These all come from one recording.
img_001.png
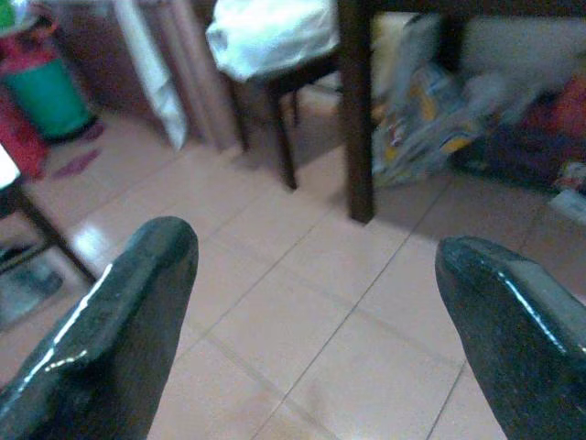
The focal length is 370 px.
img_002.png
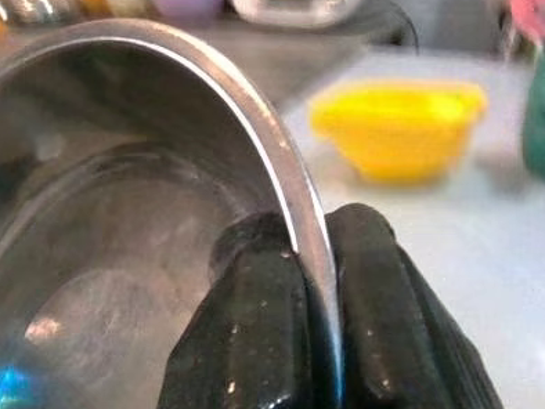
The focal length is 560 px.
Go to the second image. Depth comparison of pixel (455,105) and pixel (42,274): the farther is pixel (455,105).
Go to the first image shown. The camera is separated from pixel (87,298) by 6.3 cm.
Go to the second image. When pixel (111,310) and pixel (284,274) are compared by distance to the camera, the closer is pixel (284,274).
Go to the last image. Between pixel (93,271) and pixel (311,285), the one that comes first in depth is pixel (311,285).
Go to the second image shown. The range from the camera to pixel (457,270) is 31.0 cm.
